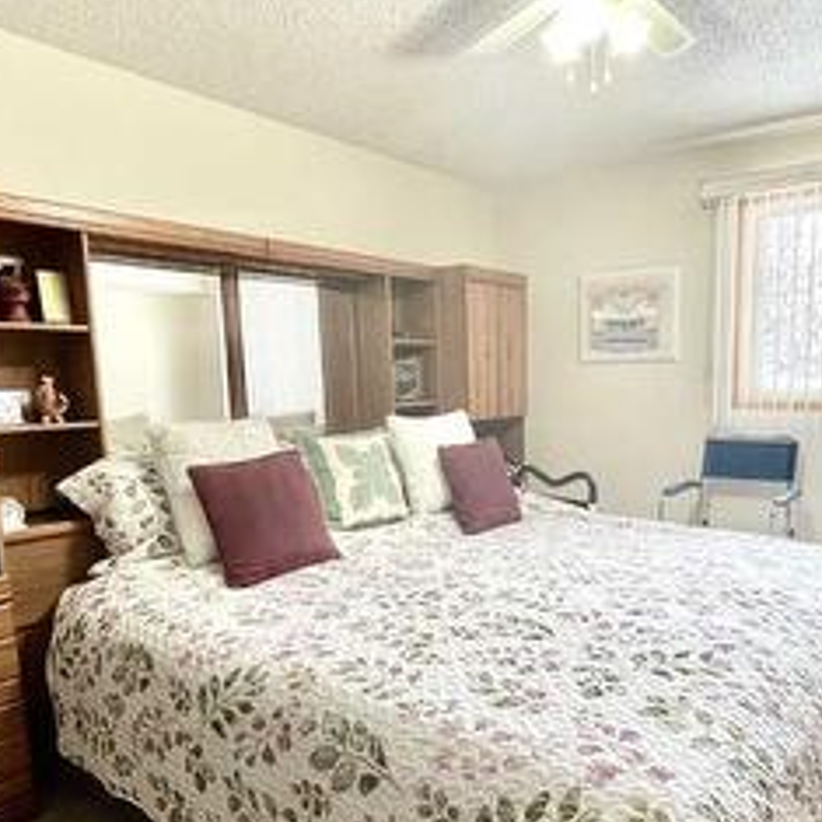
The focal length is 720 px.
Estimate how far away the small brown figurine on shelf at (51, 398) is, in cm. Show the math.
Endpoints: (47, 372), (47, 425)
Physical span ≈ 17.0 cm
Apparent span = 425 - 372 = 53 px
Depth = focal length · physical span / apparent span = 720 · 17.0 / 53 = 230.9 cm
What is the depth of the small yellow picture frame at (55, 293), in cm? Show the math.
Endpoints: (50, 269), (56, 326)
Physical span ≈ 18.2 cm
Apparent span = √((56 - 50)² + (326 - 269)²) = 57 px
Depth = focal length · physical span / apparent span = 720 · 18.2 / 57 = 229.9 cm
